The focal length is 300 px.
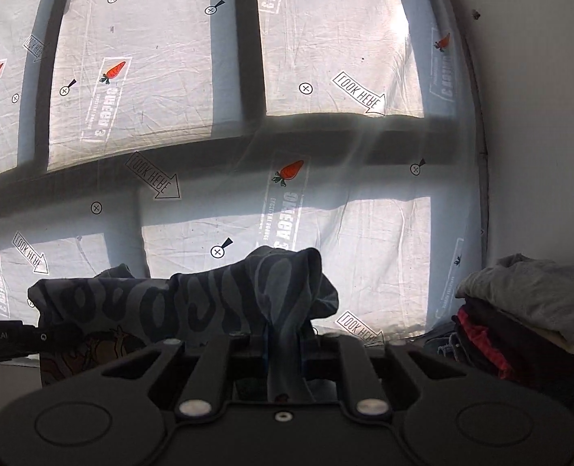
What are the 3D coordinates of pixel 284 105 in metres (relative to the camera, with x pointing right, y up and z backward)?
(-0.004, 0.271, -0.604)

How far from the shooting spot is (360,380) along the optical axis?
65mm

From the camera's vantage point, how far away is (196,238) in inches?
24.24

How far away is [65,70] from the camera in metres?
0.527

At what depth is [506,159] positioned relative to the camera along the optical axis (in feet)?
1.950

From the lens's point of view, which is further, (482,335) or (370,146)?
(370,146)

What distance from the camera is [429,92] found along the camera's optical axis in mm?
633

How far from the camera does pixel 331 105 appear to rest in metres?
0.613

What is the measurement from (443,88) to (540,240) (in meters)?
0.444

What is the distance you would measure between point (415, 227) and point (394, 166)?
0.509 feet

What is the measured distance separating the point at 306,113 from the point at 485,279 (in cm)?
48.1

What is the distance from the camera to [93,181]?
0.567 metres

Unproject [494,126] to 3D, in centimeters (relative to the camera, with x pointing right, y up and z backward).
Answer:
(53.8, 28.5, -61.6)

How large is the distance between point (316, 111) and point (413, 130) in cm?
23.6

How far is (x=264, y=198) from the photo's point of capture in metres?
0.621

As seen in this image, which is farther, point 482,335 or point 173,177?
point 173,177

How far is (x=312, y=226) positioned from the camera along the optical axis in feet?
2.118

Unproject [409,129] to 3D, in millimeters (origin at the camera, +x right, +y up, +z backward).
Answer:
(284, 245, -636)

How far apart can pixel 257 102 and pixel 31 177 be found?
0.587 metres

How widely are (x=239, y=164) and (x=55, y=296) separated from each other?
0.480 m
